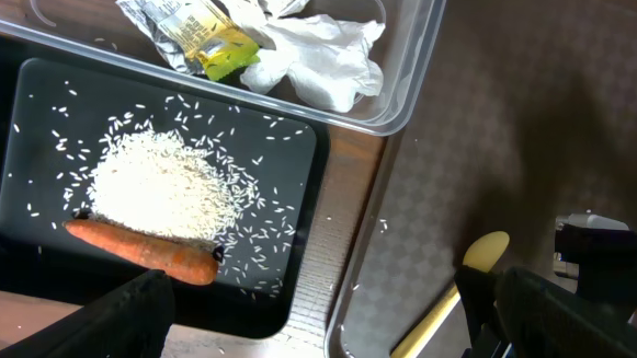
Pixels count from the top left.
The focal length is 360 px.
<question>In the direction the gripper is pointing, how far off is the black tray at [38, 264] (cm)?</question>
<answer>~16.2 cm</answer>
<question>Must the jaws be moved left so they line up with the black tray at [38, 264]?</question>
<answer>yes</answer>
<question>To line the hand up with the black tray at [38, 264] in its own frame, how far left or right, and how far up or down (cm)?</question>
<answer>left by 25.3 cm, down by 14.2 cm</answer>
